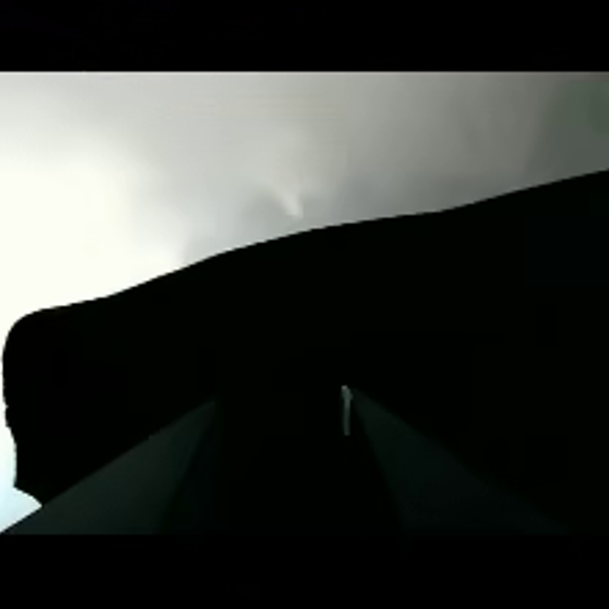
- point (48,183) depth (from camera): 0.258 m
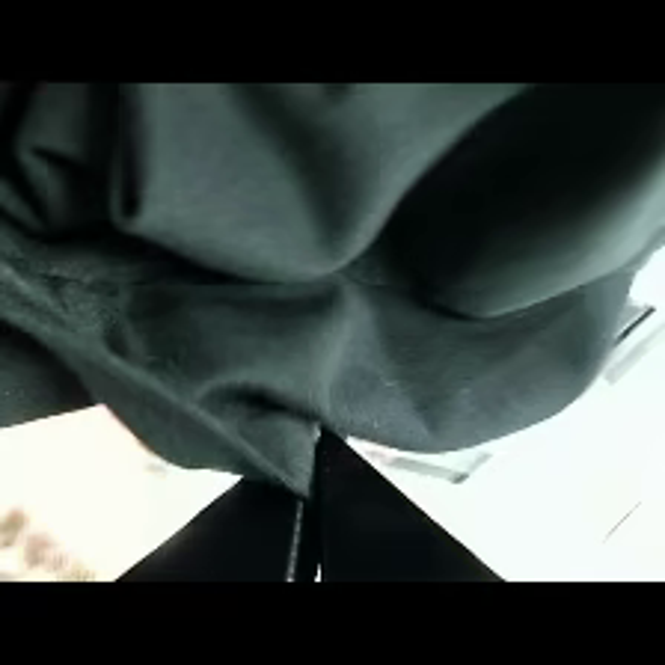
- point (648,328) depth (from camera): 0.401 m
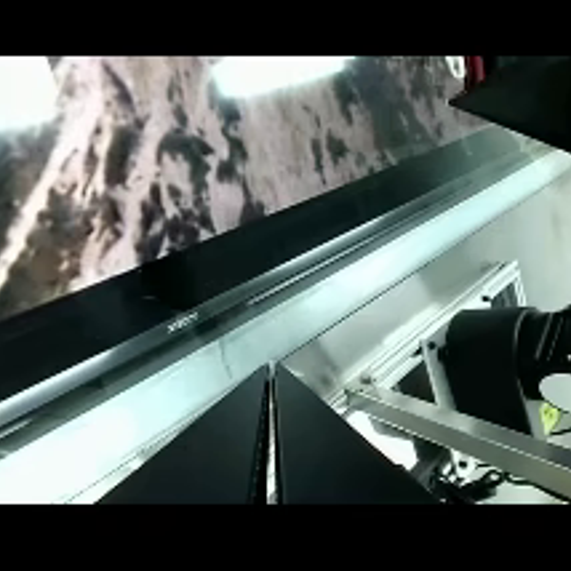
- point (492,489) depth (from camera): 0.718 m
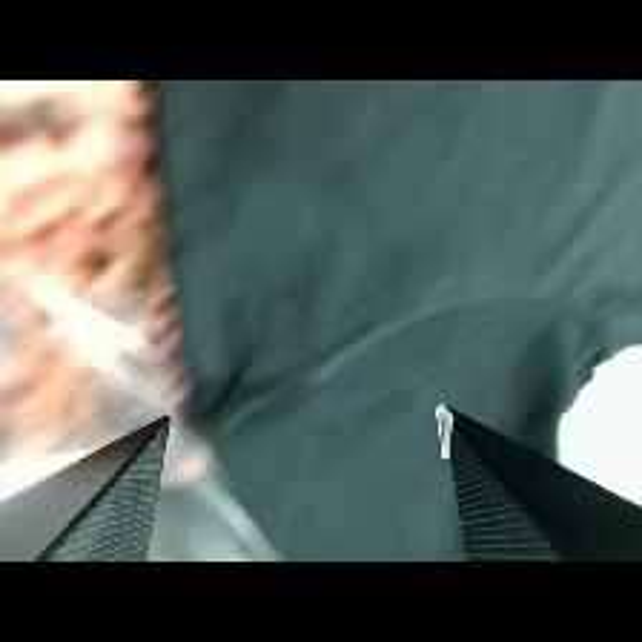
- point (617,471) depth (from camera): 0.481 m
